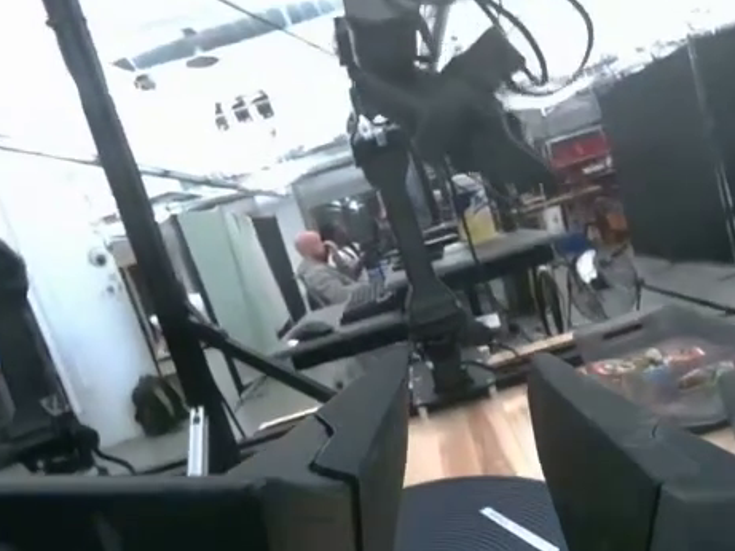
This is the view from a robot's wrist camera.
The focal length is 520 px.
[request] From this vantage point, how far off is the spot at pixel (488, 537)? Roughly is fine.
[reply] From the look of it, the spot at pixel (488, 537) is 432 mm from the camera.
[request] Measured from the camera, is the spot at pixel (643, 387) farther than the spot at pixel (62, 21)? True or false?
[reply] false
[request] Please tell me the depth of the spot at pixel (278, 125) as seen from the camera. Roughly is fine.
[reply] The range from the camera to the spot at pixel (278, 125) is 4466 mm.
